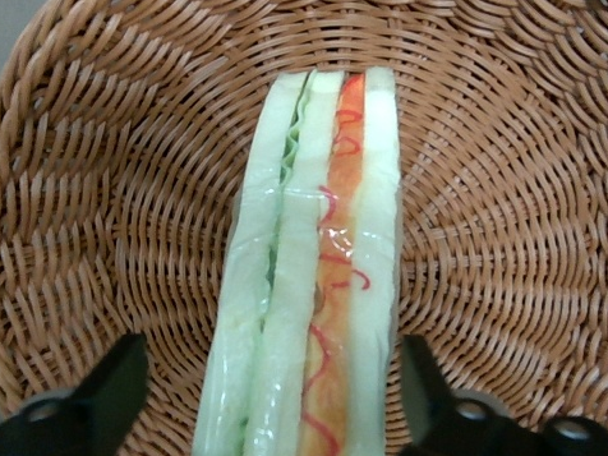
the sandwich at pixel (307, 298) left or right of hand: Right
